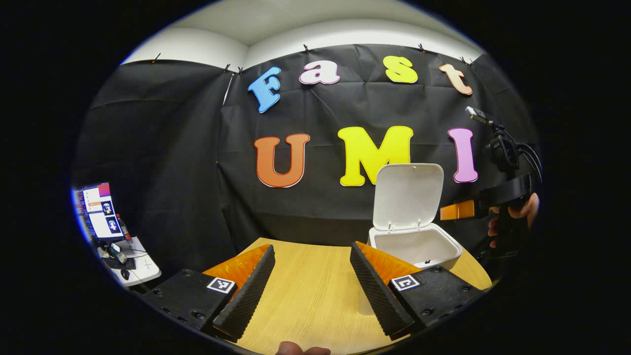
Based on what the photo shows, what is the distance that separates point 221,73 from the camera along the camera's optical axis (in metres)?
0.70

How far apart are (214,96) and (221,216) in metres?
0.81

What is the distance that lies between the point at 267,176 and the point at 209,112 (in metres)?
0.56

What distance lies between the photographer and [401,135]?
580 mm

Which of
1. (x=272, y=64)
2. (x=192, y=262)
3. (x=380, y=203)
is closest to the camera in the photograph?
(x=380, y=203)

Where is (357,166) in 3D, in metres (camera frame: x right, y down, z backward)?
(0.190, -0.055, -0.649)

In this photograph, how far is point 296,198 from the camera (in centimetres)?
72.5

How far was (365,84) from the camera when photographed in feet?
1.98

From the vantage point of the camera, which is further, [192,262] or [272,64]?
[272,64]

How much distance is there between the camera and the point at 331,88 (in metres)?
0.65

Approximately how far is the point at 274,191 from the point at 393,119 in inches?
26.34

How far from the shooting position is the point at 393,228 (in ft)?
1.11

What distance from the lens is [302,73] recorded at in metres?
0.67

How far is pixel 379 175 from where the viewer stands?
325mm

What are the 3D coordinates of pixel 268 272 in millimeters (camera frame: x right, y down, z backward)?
(-36, 89, -106)

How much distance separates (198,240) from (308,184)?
67.1cm

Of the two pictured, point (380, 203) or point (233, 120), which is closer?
point (380, 203)

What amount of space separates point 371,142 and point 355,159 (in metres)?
0.11

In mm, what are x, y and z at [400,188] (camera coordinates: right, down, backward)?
(199, 26, -318)

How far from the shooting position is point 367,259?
104 millimetres

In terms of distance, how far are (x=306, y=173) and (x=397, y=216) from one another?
455 mm

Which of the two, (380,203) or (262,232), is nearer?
(380,203)

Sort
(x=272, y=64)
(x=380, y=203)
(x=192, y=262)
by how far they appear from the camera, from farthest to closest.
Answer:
1. (x=272, y=64)
2. (x=192, y=262)
3. (x=380, y=203)
